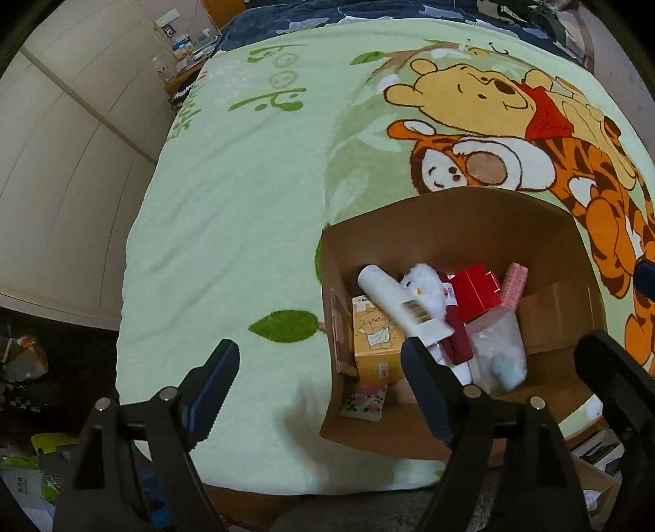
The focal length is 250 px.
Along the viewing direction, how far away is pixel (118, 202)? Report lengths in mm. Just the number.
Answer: 836
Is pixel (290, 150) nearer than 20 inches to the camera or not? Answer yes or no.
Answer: yes
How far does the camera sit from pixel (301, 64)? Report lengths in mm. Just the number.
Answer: 470
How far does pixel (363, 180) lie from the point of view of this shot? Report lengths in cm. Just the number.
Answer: 34.3
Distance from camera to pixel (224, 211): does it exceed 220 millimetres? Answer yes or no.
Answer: yes
